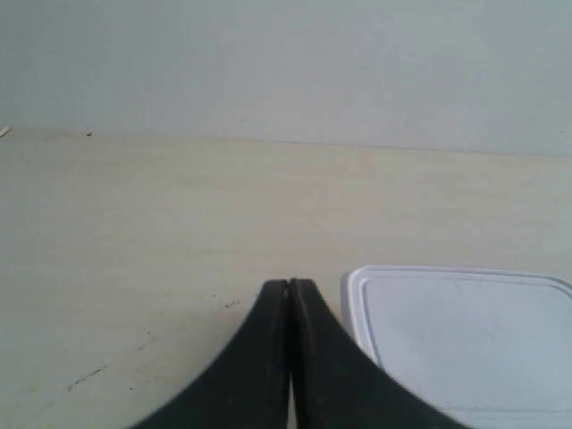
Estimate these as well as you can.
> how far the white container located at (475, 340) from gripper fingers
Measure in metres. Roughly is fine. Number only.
0.22
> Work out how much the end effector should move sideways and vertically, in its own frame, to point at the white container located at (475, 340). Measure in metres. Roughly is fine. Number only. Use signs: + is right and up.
0.12, -0.12
